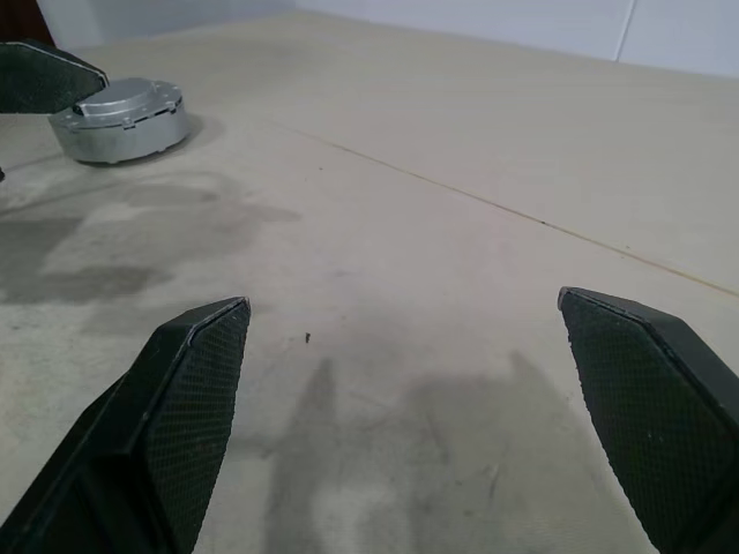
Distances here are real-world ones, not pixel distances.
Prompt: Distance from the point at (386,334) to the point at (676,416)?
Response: 5.4 inches

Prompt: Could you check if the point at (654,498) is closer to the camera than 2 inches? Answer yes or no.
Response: No

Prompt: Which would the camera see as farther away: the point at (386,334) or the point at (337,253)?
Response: The point at (337,253)

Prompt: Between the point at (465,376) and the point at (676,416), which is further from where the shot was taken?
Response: The point at (465,376)

